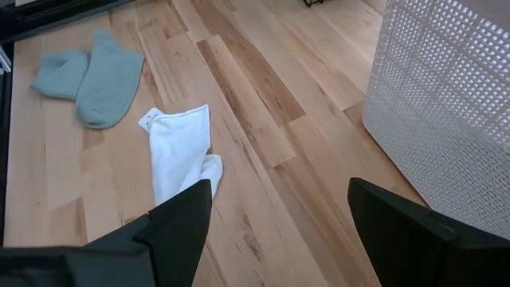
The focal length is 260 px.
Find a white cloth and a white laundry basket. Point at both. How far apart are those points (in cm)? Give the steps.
White cloth: pixel (177, 163), depth ≈ 33.4 cm
White laundry basket: pixel (446, 104), depth ≈ 19.5 cm
Offset across the image ≈ 25.5 cm
Depth offset = 33.4 - 19.5 = 13.9 cm
Distance = √(offset across the image² + depth offset²) = √(25.5² + 13.9²) = 29.0 cm
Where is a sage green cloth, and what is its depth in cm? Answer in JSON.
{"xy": [96, 76], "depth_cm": 42.6}
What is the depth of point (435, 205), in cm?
26.9
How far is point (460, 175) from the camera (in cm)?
21.6
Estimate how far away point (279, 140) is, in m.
0.344
